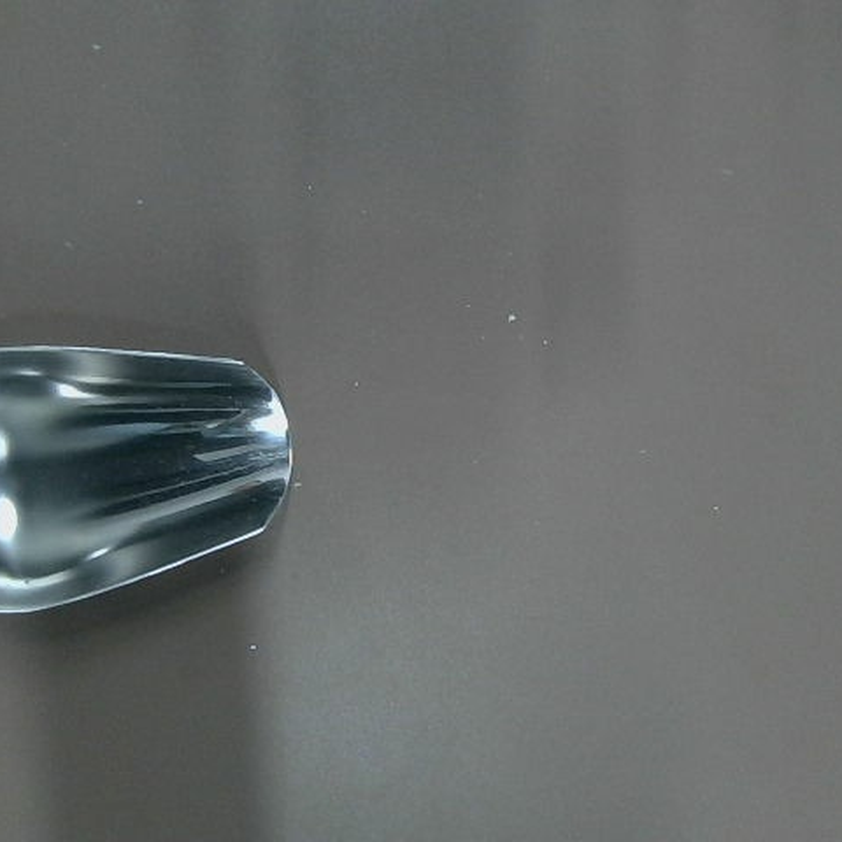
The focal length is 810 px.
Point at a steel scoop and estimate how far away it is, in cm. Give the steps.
Pixel: (83, 478)
Edge pixels: (80, 348), (80, 599)
Size in pixels = 599 − 348 = 251 px
True size ≈ 9.7 cm
Distance = focal length × true size ÷ size in pixels = 810 × 9.7 ÷ 251 = 31.3 cm
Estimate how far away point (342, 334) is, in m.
0.340
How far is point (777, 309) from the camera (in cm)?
34.8
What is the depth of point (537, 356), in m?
0.344
